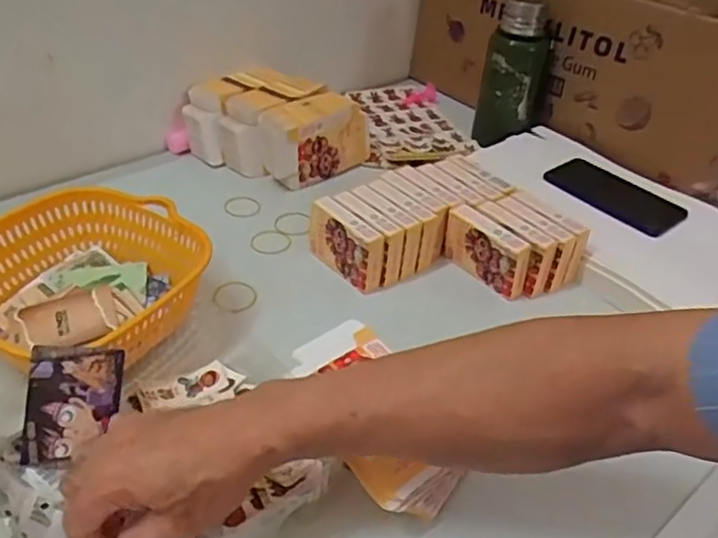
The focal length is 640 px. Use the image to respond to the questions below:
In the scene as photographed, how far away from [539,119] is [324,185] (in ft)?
1.264

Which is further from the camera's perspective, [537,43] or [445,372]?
[537,43]

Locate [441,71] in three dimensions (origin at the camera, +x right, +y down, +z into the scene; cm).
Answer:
(15.1, -36.4, 119.0)

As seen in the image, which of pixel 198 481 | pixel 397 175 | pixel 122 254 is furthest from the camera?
pixel 397 175

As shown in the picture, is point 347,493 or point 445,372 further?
point 347,493

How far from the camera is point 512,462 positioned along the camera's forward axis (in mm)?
377

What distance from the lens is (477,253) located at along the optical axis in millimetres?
688

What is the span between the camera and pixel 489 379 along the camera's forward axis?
36.3 cm

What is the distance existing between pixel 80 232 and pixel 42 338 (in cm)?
14.0

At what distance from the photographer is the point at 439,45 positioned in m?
1.133

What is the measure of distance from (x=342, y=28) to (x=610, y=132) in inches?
20.27

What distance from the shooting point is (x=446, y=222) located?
695 millimetres

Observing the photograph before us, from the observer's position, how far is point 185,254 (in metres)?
0.616

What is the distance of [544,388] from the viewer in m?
0.354

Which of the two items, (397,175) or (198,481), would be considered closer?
(198,481)

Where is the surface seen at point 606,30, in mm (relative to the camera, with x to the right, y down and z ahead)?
(359, -347, 945)

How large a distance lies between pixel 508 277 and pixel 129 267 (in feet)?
1.242

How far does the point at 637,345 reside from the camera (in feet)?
1.153

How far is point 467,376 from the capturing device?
36.9 centimetres

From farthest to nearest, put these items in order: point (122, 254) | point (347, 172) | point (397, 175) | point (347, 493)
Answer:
point (347, 172) > point (397, 175) > point (122, 254) > point (347, 493)

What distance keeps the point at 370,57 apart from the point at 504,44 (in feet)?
1.167

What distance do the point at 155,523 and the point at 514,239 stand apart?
430 mm

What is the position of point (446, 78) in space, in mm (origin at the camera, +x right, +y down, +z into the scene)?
(163, -353, 1201)
